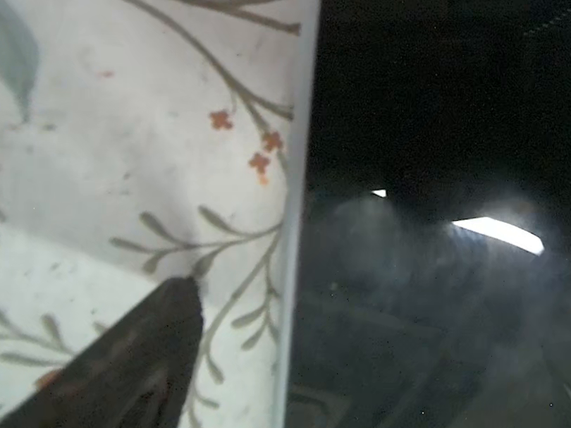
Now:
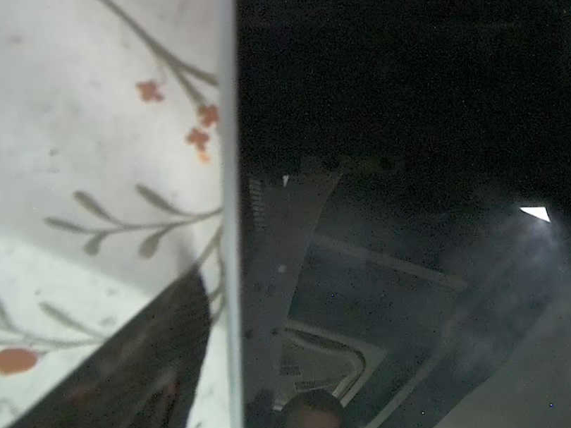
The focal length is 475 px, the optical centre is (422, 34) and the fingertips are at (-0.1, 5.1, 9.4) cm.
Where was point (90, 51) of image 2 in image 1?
[172, 84]
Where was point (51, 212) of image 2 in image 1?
[117, 233]
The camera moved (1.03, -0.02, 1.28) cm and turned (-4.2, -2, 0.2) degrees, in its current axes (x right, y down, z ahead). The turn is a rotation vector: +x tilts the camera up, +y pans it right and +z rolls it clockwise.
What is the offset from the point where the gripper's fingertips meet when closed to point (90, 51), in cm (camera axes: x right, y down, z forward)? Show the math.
In image 1: (172, 84)
Lens distortion: small
With the camera's turn undone = (172, 84) rotated by (4.2, 2, -0.2) degrees = (194, 49)
Parallax in x = 194 - 90 = 104 px
Pixels from centre = 194 - 422 = -228 px
Depth = (focal length * move right - pixels from centre * move ahead) / parallax = (475 * 1.03 - (-228) * 1.28) / 104 = (489.25 - (-291.84)) / 104 = 781.09 / 104 = 7.5 cm
Right of the camera = (x - centre x) * depth / focal length = (90 - 422) * 7.5 / 475 = -5.2 cm
Down from the camera = (y - centre y) * depth / focal length = (51 - 34) * 7.5 / 475 = 0.3 cm
From the fingertips = (right, down, depth) - fingertips = (-5.2, 0.3, 7.5) - (-0.1, 5.1, 9.4) = (-5.1, -4.8, -1.9) cm
Between the fingers? no
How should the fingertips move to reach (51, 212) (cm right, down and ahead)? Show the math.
In image 1: (117, 233)
Lens distortion: small
With the camera's turn undone = (117, 233) rotated by (4.2, 2, -0.2) degrees = (148, 191)
Parallax in x = 148 - 51 = 97 px
Pixels from centre = 148 - 422 = -274 px
Depth = (focal length * move right - pixels from centre * move ahead) / parallax = (475 * 1.03 - (-274) * 1.28) / 97 = (489.25 - (-350.72)) / 97 = 839.97 / 97 = 8.7 cm
Right of the camera ~ -6.7 cm
Down from the camera ~ 3.0 cm
From the fingertips = (right, down, depth) - fingertips = (-6.7, 3.0, 8.7) - (-0.1, 5.1, 9.4) = (-6.6, -2.1, -0.7) cm
Between the fingers? no
